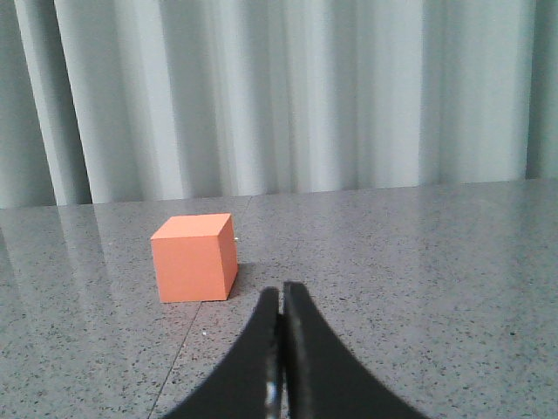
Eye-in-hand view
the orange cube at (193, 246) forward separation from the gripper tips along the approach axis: 0.235 m
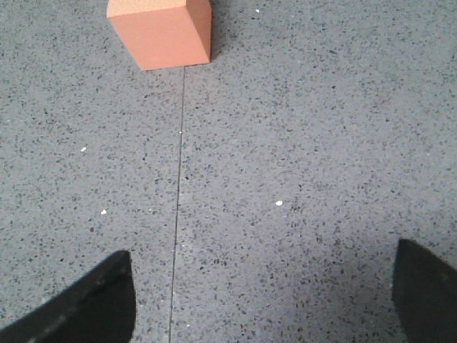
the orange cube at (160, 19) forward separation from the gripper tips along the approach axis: 0.212 m
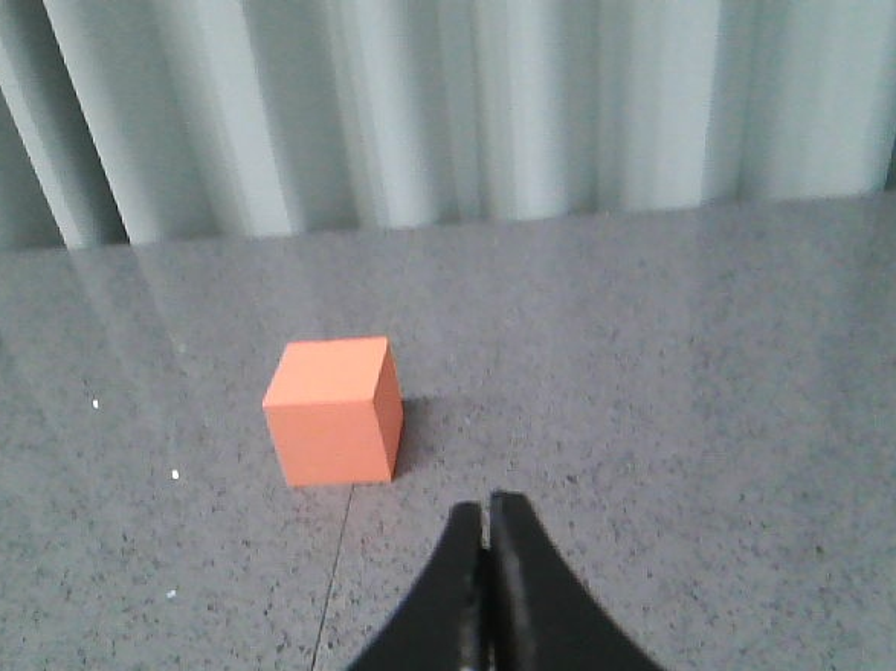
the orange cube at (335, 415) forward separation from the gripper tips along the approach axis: 0.264 m
